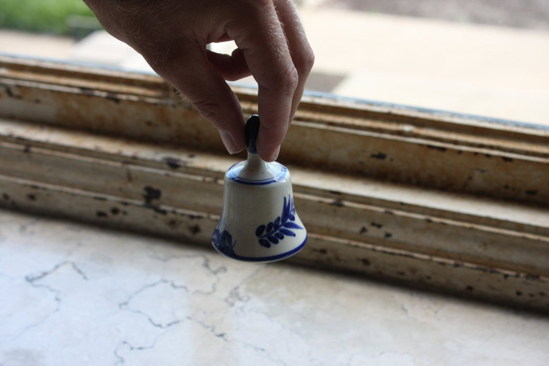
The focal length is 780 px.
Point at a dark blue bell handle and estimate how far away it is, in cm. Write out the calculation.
Pixel: (252, 133)
Edges: (250, 153), (253, 115)
Span in the image = √((253 − 250)² + (153 − 115)²) = 38 px
Actual span ≈ 2.1 cm
Depth = focal length × actual span / span in the image = 780 × 2.1 / 38 = 43.1 cm
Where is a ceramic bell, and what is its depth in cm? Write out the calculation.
Pixel: (258, 209)
Edges: (251, 116), (262, 261)
Span in the image = √((262 − 251)² + (261 − 116)²) = 145 px
Actual span ≈ 8.5 cm
Depth = focal length × actual span / span in the image = 780 × 8.5 / 145 = 45.7 cm
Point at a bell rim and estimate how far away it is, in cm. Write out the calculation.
Pixel: (268, 257)
Edges: (219, 253), (304, 246)
Span in the image = √((304 − 219)² + (253 − 246)²) = 85 px
Actual span ≈ 4.9 cm
Depth = focal length × actual span / span in the image = 780 × 4.9 / 85 = 45.0 cm
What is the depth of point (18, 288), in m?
0.56
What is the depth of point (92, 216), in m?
0.65
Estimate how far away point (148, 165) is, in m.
0.62
